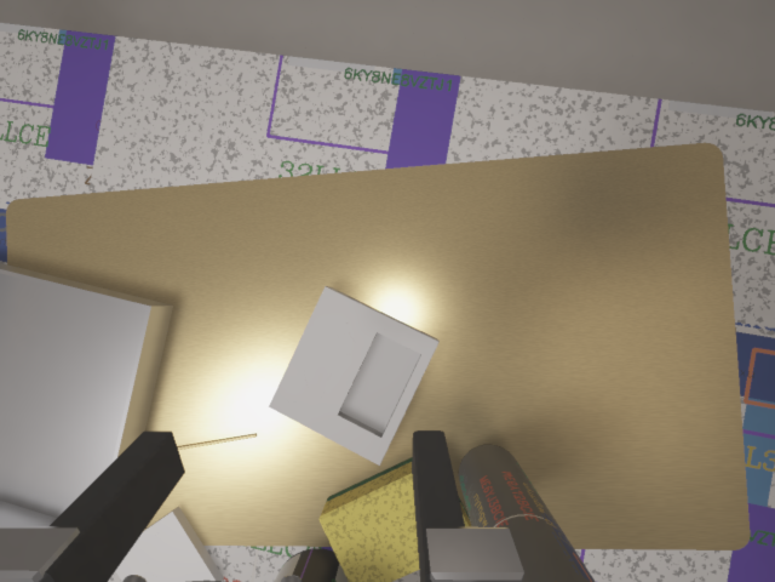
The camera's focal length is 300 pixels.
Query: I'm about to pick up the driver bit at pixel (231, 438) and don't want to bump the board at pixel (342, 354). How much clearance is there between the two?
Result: roughly 3.6 centimetres
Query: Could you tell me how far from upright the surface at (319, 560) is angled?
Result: roughly 0°
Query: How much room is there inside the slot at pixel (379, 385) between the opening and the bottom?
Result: roughly 0.9 centimetres
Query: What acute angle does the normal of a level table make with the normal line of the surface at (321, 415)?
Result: roughly 0°
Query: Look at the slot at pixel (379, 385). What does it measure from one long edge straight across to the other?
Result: roughly 4.2 centimetres
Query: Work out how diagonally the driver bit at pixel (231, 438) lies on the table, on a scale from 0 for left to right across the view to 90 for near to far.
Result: roughly 11°
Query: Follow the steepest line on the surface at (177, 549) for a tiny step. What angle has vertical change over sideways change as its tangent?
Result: roughly 0°
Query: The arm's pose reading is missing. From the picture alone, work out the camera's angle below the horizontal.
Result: roughly 86°
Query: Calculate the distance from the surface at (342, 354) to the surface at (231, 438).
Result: roughly 13.5 centimetres
